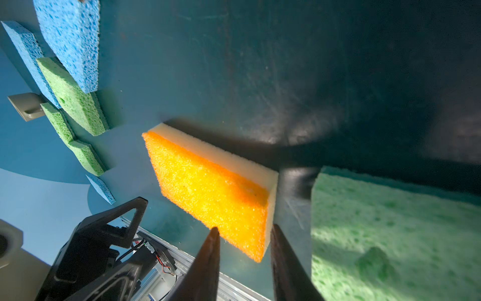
From the camera's view, is it false that the green sponge at (79, 103) is to the left of the gripper?
[1] yes [2] no
[2]
In a camera frame with z pointing forward, is the z-offset from the orange sponge at (216, 184) to the green sponge at (79, 103) negative or positive?
[1] negative [2] positive
[2]
Suppose the orange sponge at (216, 184) gets carried past the green sponge at (79, 103) to its far side. Would it go left or right across the image?
[1] left [2] right
[1]
